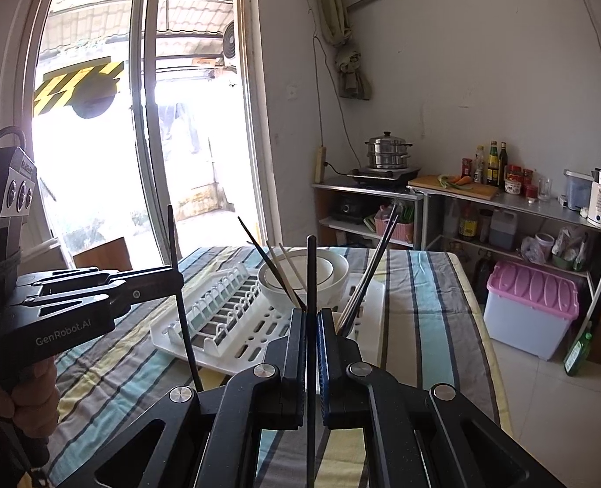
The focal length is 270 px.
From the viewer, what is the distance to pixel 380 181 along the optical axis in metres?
1.383

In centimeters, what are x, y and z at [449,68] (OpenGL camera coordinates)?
(89.5, 107.9, -119.6)

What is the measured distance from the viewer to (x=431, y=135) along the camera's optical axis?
1462mm

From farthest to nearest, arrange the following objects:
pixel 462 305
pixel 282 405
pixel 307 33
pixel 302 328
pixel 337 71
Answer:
pixel 337 71
pixel 307 33
pixel 462 305
pixel 302 328
pixel 282 405

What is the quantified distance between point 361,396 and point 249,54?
5.573 ft

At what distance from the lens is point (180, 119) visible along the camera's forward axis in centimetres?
264.1

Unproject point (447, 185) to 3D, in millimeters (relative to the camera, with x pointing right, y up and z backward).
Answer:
(702, 286, -1134)

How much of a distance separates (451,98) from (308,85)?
893 millimetres

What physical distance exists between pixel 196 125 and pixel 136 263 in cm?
219.4

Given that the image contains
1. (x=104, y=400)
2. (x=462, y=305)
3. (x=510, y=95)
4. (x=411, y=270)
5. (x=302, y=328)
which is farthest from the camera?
(x=510, y=95)

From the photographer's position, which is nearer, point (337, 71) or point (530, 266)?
point (530, 266)

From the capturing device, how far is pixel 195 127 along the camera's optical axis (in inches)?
109.53

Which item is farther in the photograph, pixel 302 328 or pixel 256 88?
pixel 256 88

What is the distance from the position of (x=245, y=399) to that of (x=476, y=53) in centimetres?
183.2

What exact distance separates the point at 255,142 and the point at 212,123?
1.870 meters

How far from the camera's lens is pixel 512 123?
1040mm

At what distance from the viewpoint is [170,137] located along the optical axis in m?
2.596

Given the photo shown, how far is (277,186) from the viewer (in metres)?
1.546

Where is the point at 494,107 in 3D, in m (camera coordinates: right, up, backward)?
(1.094, 0.788, -1.094)

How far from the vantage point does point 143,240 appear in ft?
4.076

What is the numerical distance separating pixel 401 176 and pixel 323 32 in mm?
1136

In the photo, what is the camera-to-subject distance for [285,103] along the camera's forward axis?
4.666 ft

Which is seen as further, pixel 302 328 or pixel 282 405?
pixel 302 328
